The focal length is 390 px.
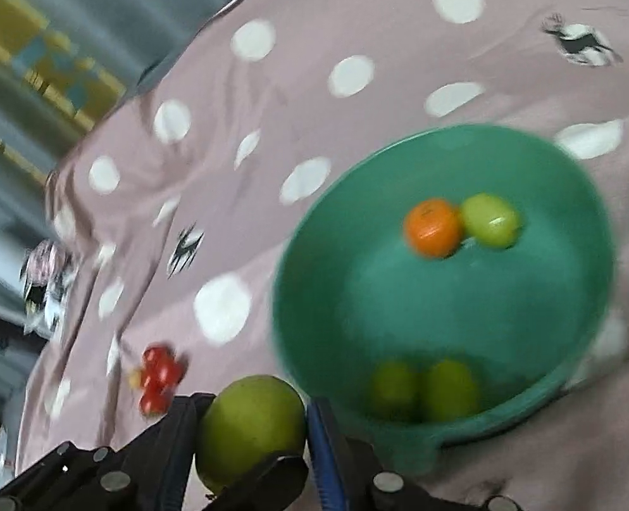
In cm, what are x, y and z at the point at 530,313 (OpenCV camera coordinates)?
(13.8, 3.1, 21.6)

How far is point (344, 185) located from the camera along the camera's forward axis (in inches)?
10.95

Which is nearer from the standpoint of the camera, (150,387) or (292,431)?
(292,431)

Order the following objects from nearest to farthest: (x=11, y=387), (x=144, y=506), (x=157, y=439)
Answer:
(x=144, y=506)
(x=157, y=439)
(x=11, y=387)

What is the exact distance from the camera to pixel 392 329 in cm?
26.4

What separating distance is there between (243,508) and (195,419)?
0.107 ft

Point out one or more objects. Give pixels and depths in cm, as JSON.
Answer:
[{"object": "pale green round fruit", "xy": [491, 220], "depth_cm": 24.3}, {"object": "small orange citrus fruit", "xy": [431, 227], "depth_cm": 26.3}, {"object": "yellow-green round fruit", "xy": [251, 429], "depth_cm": 9.8}, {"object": "round teal plastic bowl", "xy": [563, 302], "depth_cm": 20.3}]

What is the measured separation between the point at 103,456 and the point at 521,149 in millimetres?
270

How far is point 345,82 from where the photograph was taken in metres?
0.519

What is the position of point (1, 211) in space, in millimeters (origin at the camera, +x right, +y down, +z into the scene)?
(-1099, -206, 1053)

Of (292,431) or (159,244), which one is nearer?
(292,431)

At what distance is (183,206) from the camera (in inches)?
24.73

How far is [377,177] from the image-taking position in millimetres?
280

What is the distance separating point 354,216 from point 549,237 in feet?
0.472

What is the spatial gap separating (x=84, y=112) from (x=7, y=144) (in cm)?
27.3

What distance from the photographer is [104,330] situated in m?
0.523

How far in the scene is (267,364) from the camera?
303 millimetres

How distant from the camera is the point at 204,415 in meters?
0.108
